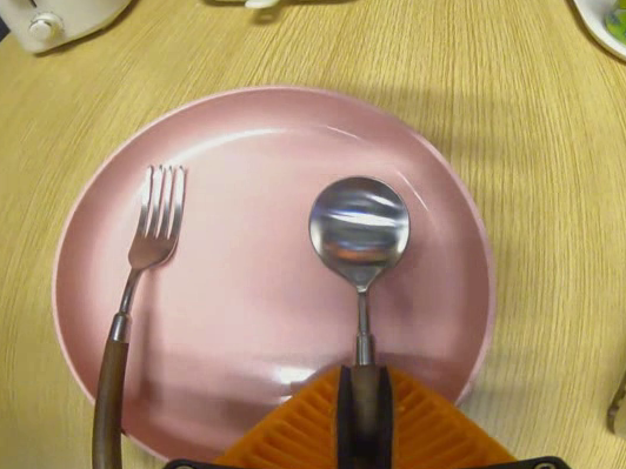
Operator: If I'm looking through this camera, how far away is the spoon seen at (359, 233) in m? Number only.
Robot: 0.151
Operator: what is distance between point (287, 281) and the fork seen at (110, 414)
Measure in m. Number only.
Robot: 0.110
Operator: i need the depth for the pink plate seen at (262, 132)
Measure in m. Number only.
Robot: 0.206
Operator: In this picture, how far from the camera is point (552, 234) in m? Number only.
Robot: 0.183
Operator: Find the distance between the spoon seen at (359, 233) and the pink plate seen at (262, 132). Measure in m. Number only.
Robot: 0.096
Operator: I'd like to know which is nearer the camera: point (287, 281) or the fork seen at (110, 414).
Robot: fork seen at (110, 414)
